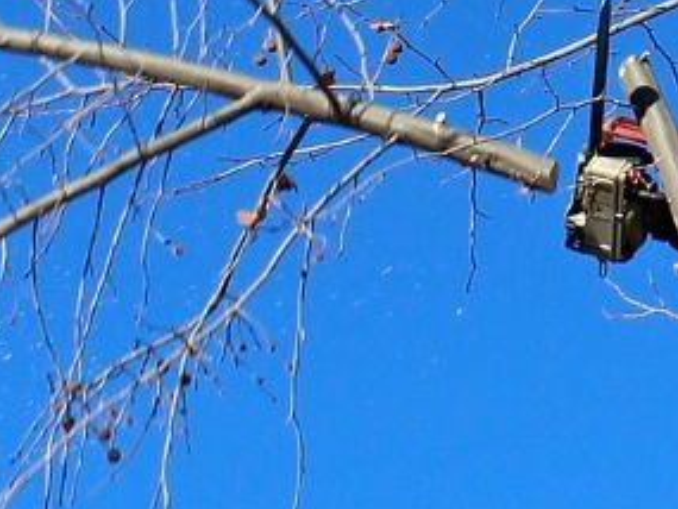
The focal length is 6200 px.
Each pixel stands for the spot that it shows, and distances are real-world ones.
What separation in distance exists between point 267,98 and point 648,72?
3.33 feet

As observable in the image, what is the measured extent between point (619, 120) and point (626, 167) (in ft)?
1.42

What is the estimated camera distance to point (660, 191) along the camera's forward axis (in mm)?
11175

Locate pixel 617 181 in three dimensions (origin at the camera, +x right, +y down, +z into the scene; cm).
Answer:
(49, -13, 1100)

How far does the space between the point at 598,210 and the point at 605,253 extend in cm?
8

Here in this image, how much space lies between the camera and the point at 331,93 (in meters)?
10.5

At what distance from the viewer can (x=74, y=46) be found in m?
10.3

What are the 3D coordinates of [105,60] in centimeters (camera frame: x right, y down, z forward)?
(-39, -32, 1035)

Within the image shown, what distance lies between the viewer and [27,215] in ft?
34.3

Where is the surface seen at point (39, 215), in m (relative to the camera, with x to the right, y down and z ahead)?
(-0.50, -0.07, 10.46)

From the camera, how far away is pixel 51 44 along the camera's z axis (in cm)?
1027

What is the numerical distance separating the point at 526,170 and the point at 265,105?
60 centimetres

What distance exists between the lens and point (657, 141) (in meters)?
11.0

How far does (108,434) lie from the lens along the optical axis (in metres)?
10.6

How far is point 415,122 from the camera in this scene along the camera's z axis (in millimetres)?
10816

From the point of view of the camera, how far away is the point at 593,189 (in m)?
11.0
